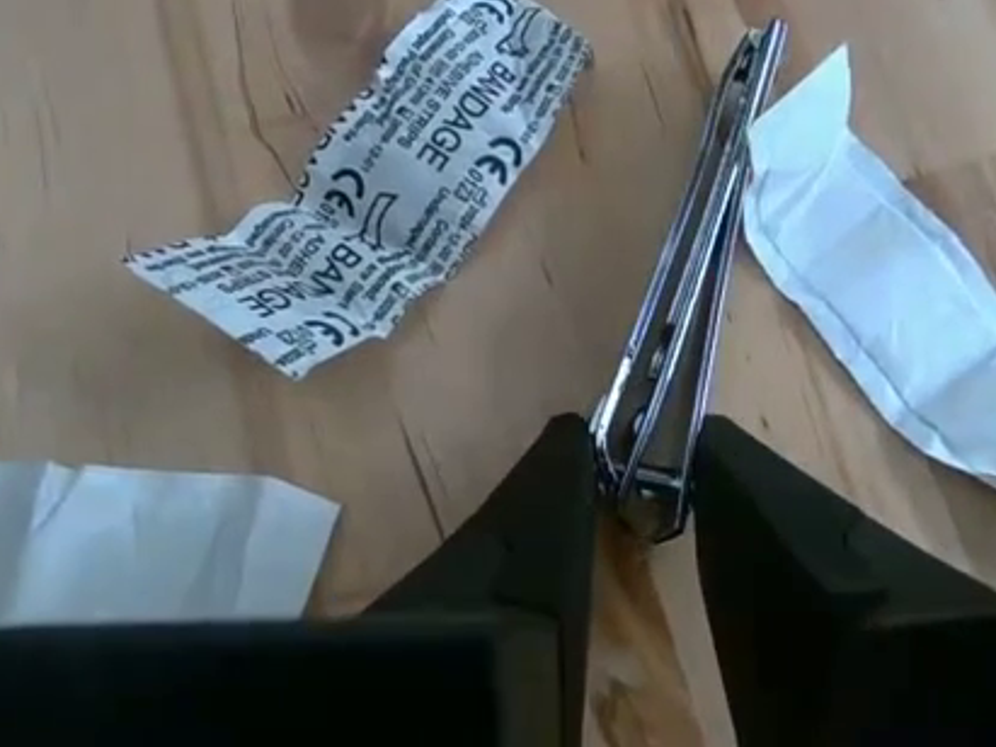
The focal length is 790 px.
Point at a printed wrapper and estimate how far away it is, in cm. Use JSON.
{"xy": [379, 180], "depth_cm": 11.7}
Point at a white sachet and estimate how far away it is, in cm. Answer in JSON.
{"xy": [936, 335], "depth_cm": 11.7}
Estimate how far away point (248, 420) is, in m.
0.11
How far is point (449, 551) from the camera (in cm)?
6.8
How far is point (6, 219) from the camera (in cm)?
11.8
